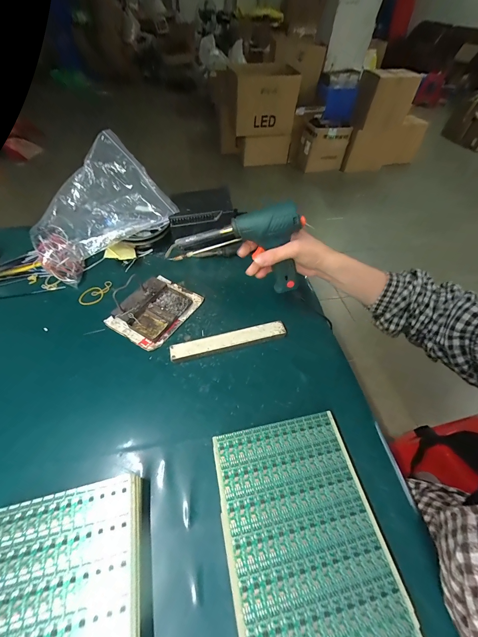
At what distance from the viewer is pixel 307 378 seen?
42.3cm

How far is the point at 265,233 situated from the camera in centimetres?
35.5

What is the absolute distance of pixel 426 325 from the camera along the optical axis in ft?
1.26

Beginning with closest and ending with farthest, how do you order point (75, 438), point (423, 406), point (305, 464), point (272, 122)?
point (305, 464), point (75, 438), point (423, 406), point (272, 122)

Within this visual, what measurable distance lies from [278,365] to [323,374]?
0.07 m

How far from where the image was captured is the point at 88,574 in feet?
0.86

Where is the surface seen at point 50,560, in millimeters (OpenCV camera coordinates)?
(-193, 248, 266)

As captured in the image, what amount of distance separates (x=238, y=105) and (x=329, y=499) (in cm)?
264.4

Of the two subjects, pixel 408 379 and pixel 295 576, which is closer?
pixel 295 576

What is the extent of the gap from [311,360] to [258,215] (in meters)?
0.25

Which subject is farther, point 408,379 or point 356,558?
point 408,379

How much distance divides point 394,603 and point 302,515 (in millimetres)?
105

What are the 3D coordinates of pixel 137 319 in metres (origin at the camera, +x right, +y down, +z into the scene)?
(-0.183, 0.002, 0.467)

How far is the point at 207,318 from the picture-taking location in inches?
19.55

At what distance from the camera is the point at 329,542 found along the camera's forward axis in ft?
0.92

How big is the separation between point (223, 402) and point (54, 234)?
0.53m

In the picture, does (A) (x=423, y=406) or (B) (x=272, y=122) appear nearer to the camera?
(A) (x=423, y=406)

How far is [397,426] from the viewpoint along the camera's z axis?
3.680 feet

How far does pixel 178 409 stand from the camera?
391 mm

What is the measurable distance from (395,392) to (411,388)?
6.4cm

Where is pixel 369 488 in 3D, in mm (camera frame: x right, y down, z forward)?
(167, 217, 331)

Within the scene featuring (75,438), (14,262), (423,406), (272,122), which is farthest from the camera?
(272,122)

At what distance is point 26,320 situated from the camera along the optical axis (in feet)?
1.59
